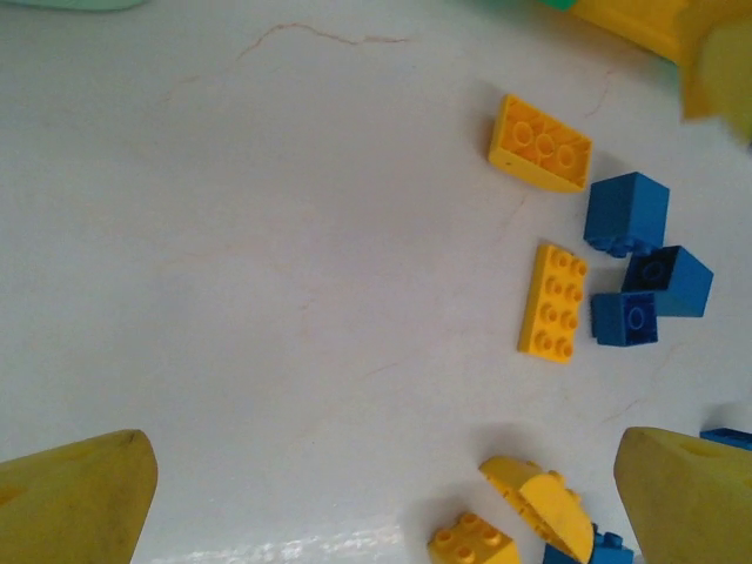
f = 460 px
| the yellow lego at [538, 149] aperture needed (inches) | 1.4 |
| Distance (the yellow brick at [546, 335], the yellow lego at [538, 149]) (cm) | 10.1 |
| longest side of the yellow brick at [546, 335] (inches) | 2.4 |
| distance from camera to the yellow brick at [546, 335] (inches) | 10.0 |
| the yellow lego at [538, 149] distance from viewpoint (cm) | 24.7 |
